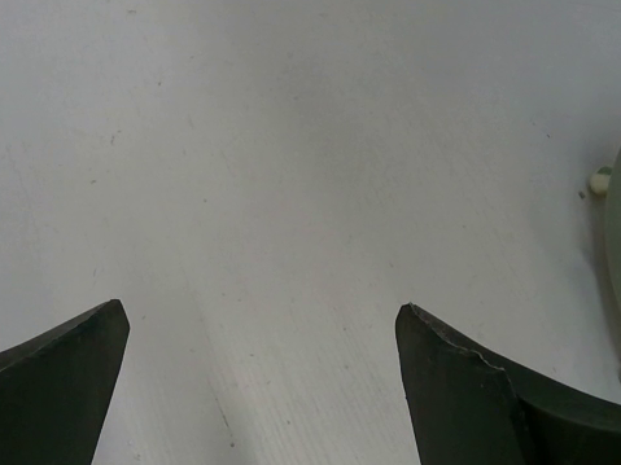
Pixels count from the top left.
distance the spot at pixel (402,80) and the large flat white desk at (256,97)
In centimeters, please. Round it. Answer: approx. 12 centimeters
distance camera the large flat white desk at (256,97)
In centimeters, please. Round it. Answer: approx. 37 centimeters
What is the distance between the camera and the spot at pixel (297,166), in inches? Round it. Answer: approx. 14 inches
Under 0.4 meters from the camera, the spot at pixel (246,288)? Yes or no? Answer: yes
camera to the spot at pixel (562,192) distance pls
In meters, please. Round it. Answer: approx. 0.41 meters
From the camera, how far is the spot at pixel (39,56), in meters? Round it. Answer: approx. 0.35 meters
